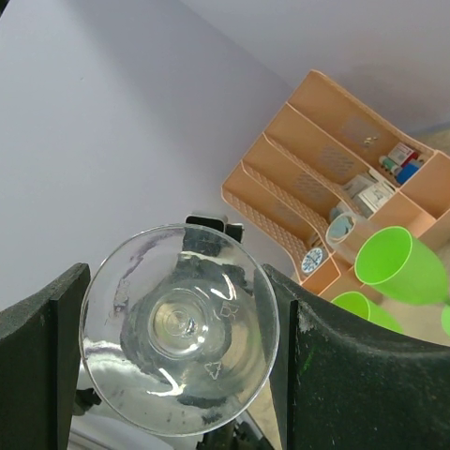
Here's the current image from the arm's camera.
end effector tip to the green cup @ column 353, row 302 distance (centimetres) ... 40.8
